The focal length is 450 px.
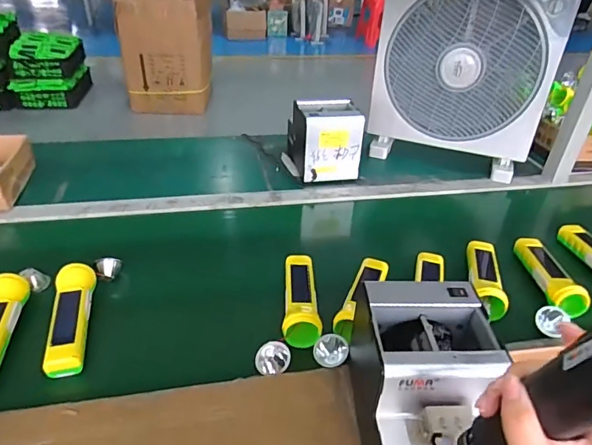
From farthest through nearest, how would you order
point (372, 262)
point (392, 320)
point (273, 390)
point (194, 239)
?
1. point (194, 239)
2. point (372, 262)
3. point (273, 390)
4. point (392, 320)

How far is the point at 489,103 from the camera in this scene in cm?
95.7

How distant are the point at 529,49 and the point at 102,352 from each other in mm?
1054

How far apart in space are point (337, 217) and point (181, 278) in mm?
374

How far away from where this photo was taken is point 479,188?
97.8 cm

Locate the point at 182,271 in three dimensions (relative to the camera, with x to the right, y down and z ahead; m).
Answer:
(-0.251, 0.108, 1.000)

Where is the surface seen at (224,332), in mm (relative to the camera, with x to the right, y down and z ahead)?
(-167, 256, 1054)

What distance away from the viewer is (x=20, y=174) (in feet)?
2.877

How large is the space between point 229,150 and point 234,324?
40.7 centimetres

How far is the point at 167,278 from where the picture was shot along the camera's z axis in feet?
3.245

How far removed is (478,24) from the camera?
2.952 ft

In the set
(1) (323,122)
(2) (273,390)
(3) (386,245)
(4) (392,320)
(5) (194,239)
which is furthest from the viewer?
(3) (386,245)

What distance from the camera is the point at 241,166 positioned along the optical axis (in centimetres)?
103.2

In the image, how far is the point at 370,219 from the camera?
1.217m

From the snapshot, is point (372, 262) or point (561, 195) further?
point (561, 195)

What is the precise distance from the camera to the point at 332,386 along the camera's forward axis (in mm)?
551

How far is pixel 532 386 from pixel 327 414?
0.939 feet

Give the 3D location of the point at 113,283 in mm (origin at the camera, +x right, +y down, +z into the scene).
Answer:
(-283, 94, 701)

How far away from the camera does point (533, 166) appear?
3.534 feet

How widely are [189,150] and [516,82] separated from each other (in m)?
0.717

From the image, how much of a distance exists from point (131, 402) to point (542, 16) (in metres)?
0.948

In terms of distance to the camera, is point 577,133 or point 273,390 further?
point 577,133
